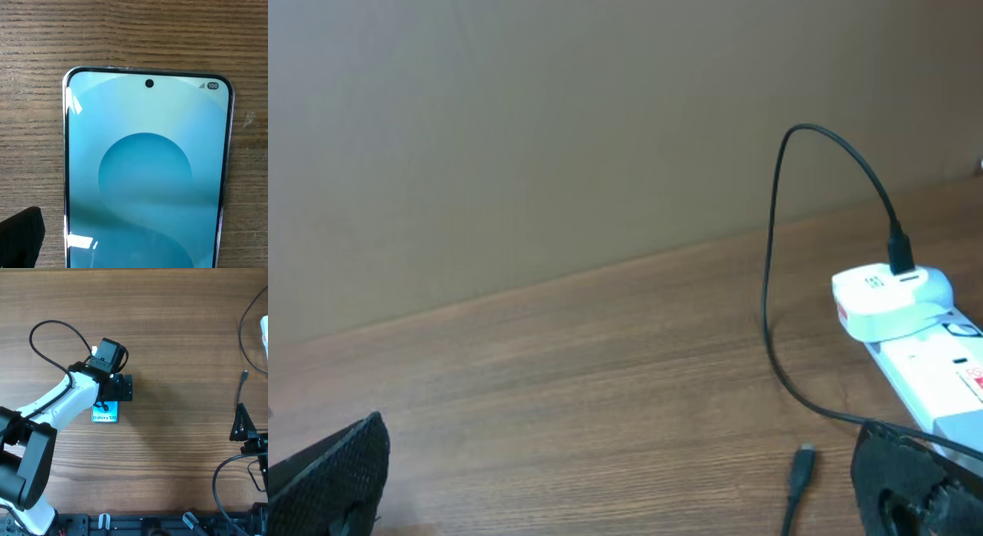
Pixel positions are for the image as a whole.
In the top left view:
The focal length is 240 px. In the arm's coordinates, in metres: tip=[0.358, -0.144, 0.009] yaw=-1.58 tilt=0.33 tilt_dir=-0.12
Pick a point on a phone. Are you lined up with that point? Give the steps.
Phone: at (146, 171)
Spot straight below the gripper: (159, 202)
Gap right in the picture ~ -0.005 m
Gap up in the picture ~ 0.015 m
Picture right, in the arm's axes = (cos(yaw), sin(yaw)) = (cos(-1.58), sin(-1.58)) = (-0.009, -1.000)
Picture up, in the arm's axes = (-sin(yaw), cos(yaw)) = (1.000, -0.009)
Move = gap right * picture right + gap up * picture up = -0.005 * (-0.009, -1.000) + 0.015 * (1.000, -0.009) = (0.015, 0.005) m
Goal = tip + move = (0.358, -0.144) + (0.015, 0.005) = (0.373, -0.139) m
Length of the move = sqrt(0.015**2 + 0.005**2) = 0.016 m
Lined up (within 0.02 m)? 0.016 < 0.02, so yes
